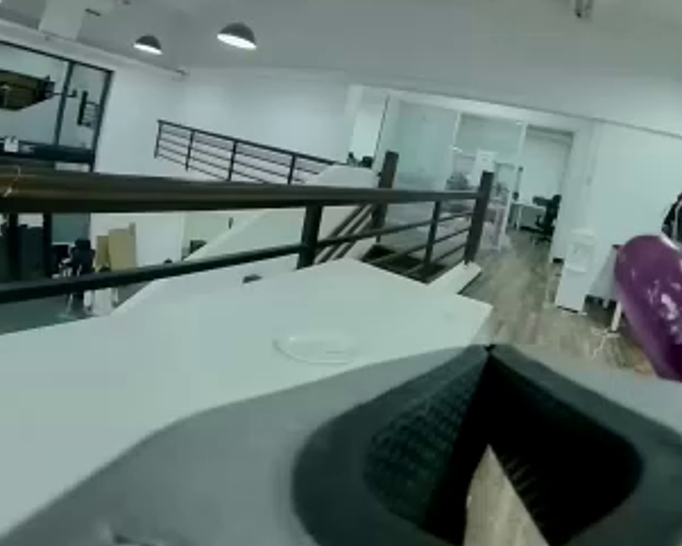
**Question:** How long would a straight line from the point at (597, 35) to the faint plate at (318, 343) be? Use meters. Answer in a sentence.
**Answer:** The point at (597, 35) and the faint plate at (318, 343) are 4.48 meters apart.

**Question:** Measure the straight-line distance from the point at (492, 16) to the point at (277, 220). Use meters. Answer in a sentence.
**Answer:** The actual distance between the point at (492, 16) and the point at (277, 220) is close to 3.53 meters.

**Question:** distance from the point at (565, 14) to the point at (667, 19)? Use meters. Answer in a sentence.
**Answer:** The estimated distance from the point at (667, 19) to the point at (565, 14) is 1.31 meters.

